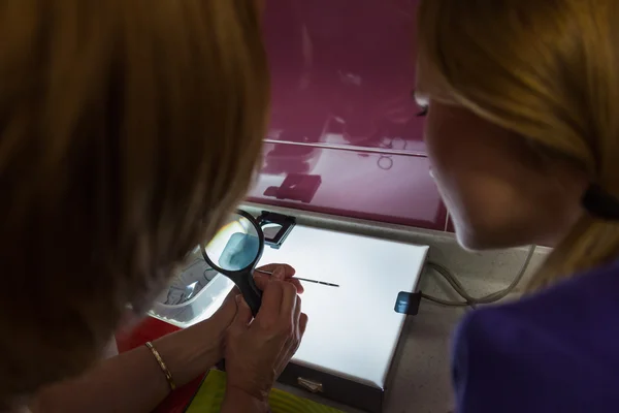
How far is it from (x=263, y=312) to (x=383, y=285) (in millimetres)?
229

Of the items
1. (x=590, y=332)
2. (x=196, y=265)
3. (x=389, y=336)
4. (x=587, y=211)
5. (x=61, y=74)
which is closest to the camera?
(x=61, y=74)

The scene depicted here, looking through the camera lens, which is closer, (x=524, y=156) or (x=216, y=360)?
(x=524, y=156)

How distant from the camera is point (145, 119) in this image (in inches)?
11.0

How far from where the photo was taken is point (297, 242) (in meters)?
1.02

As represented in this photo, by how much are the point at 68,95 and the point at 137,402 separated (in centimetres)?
59

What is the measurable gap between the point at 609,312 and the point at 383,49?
529 millimetres

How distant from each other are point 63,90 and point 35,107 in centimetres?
2

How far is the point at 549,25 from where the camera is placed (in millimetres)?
411

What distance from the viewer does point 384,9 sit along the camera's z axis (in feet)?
2.43

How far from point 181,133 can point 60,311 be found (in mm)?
150

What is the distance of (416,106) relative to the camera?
82cm

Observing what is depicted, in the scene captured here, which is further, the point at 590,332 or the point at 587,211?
the point at 587,211

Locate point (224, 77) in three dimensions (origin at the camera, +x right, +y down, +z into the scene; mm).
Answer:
(-50, -75, 300)

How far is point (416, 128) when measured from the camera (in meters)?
0.85

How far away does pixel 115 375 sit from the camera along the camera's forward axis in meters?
0.74

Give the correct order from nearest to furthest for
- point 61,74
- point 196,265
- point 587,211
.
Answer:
point 61,74
point 587,211
point 196,265

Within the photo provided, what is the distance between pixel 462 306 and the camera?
35.4 inches

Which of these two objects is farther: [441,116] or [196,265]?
[196,265]

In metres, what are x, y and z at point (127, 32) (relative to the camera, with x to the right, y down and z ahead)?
(-0.09, -0.09, 0.26)

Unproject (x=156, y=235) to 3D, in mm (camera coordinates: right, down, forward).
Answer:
(-106, 20, 352)

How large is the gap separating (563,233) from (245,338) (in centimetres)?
46

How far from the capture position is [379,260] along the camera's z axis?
3.09 ft
